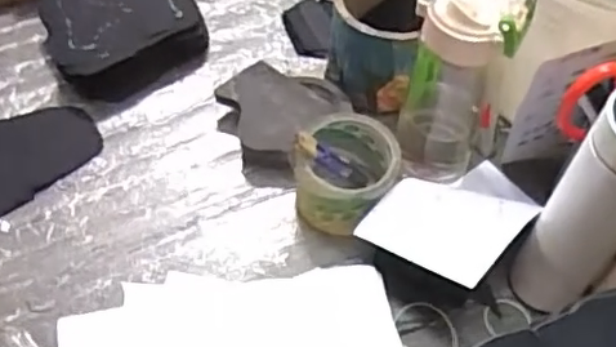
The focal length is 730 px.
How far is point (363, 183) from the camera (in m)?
0.622
